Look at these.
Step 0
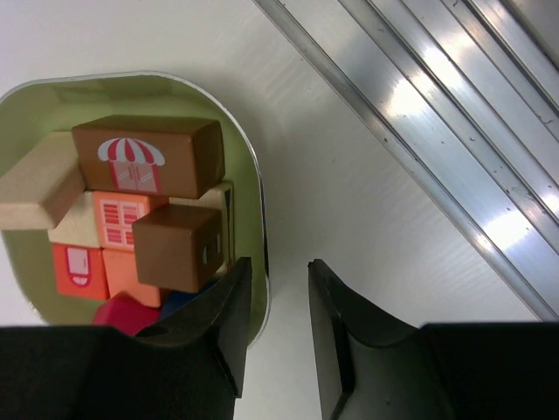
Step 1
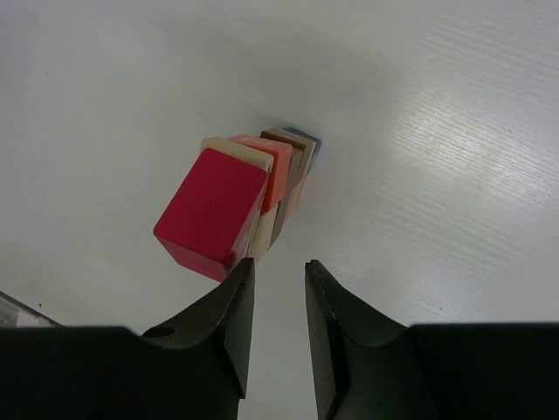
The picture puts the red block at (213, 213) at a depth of 132 mm.
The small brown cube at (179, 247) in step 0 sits 144 mm from the camera.
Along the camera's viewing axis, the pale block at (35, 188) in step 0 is 142 mm out.
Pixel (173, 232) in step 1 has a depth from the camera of 129 mm.
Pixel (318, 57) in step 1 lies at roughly 263 mm from the camera.
